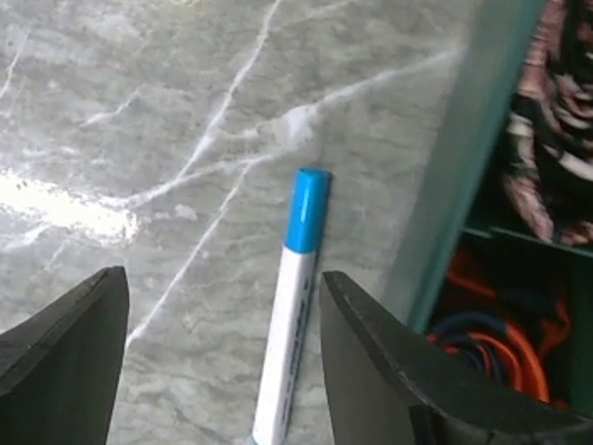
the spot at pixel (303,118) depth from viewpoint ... 24.6 centimeters.
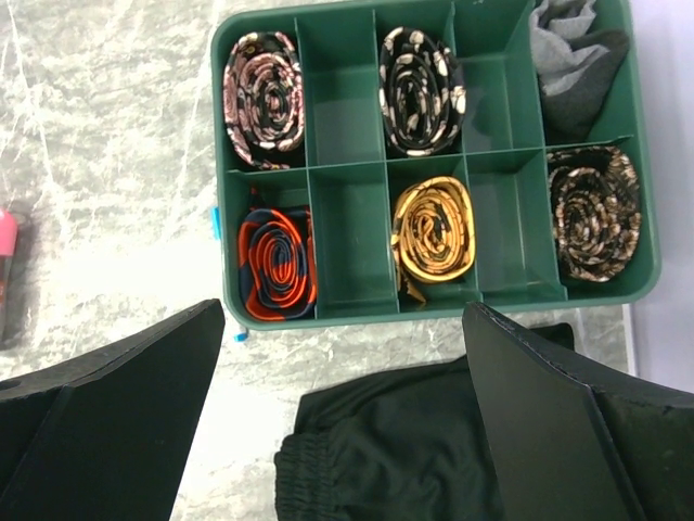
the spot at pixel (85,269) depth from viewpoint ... 39.9 centimeters.
